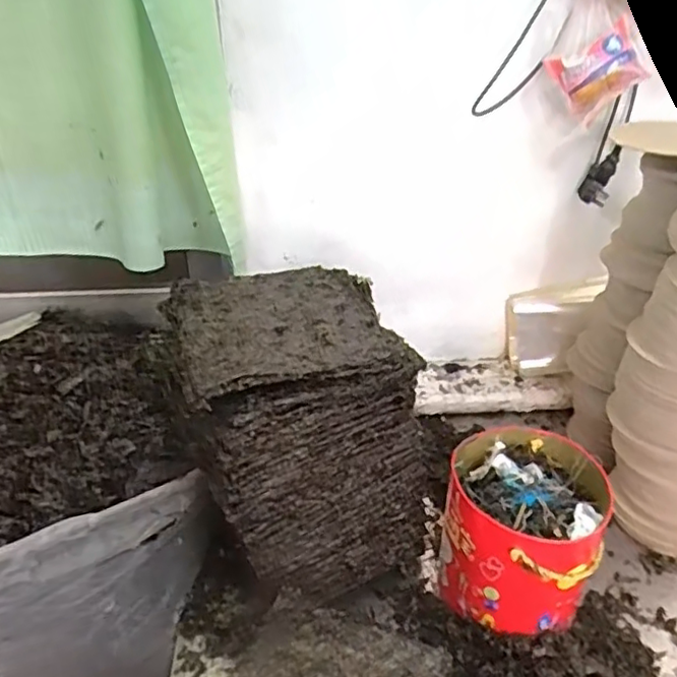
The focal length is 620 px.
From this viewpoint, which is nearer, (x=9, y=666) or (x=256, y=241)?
(x=9, y=666)

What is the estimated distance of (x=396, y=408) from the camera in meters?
0.61

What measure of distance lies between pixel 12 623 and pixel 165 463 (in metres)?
0.22

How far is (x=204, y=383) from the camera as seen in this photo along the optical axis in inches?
21.08

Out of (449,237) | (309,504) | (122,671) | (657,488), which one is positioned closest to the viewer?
(309,504)

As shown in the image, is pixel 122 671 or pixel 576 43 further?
pixel 576 43

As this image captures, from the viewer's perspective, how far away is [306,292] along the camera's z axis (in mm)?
674

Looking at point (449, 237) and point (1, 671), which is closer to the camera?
point (1, 671)

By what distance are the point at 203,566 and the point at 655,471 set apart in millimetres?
574

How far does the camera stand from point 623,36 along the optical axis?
776mm

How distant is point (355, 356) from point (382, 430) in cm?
8.7

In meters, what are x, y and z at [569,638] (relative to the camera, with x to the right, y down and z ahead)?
(0.253, 0.328, 0.679)

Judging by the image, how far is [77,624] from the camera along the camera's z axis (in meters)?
0.64

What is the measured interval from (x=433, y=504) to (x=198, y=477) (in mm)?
342

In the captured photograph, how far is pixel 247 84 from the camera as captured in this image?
2.805 feet

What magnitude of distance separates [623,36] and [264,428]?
2.181 ft

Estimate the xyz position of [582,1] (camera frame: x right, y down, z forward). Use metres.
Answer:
(0.317, -0.437, 0.805)

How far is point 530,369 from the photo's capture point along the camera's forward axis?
1081mm

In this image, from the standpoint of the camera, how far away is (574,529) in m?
0.65

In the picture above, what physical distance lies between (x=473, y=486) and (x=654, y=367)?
25.6 cm

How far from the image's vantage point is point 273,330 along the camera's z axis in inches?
23.77

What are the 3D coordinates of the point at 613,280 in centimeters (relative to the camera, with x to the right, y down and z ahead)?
(38.3, -8.1, 86.5)

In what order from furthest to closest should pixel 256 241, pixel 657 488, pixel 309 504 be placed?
pixel 256 241 → pixel 657 488 → pixel 309 504
